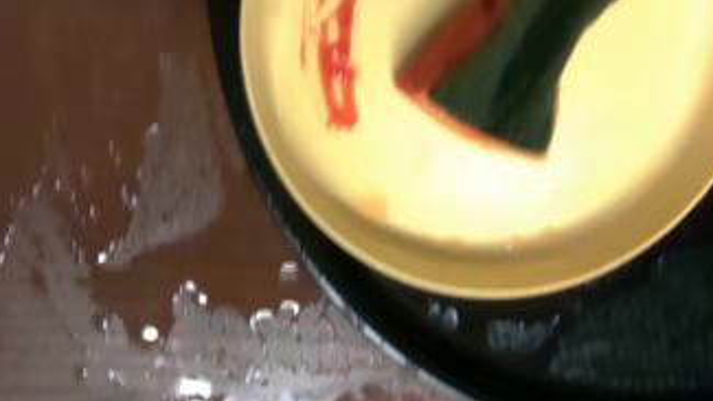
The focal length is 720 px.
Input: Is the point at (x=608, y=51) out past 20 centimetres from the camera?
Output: Yes
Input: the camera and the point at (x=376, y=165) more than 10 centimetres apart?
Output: Yes
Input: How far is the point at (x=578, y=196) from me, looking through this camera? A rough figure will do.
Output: I'd estimate 28 centimetres.
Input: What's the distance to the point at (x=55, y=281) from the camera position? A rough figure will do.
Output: Close to 26 centimetres.
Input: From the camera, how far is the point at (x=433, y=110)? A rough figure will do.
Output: Looks like 24 centimetres.
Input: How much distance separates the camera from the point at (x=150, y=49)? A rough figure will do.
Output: Maybe 25 centimetres.
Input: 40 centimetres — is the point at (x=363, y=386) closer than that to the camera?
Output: Yes
